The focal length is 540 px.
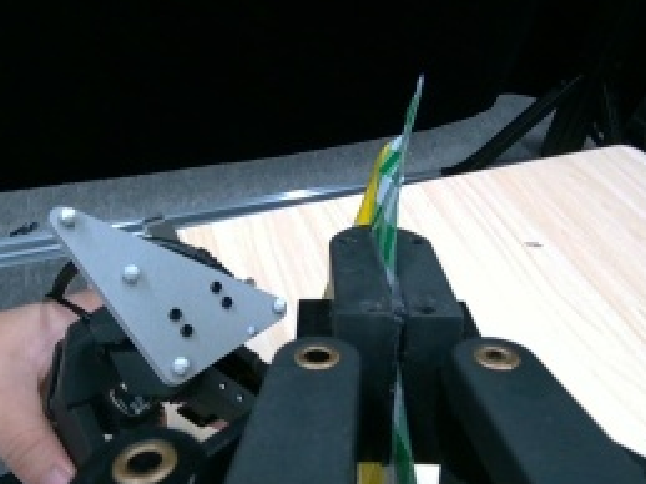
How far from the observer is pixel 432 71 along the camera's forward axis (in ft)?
4.544

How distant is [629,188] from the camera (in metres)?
0.562

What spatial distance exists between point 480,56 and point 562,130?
352mm

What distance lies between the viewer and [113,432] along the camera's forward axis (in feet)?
0.718

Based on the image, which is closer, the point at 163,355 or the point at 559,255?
the point at 163,355

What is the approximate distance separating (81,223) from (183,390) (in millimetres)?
95

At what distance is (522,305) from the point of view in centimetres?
44.3

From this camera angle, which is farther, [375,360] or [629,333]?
[629,333]

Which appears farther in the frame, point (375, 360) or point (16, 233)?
point (16, 233)

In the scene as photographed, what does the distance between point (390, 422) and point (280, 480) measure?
3.6cm

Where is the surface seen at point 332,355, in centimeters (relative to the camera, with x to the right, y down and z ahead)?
(0.1, 1.5, 7.3)

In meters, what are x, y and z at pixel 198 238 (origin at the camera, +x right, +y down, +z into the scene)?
(-0.109, -0.003, 0.476)

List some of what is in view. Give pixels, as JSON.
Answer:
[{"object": "pouch", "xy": [402, 145]}]

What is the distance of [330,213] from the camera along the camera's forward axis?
0.509m

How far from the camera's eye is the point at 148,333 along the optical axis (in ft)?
0.608

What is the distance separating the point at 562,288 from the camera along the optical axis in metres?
0.458

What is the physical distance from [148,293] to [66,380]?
5.8 cm

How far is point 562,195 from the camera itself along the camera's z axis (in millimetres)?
547
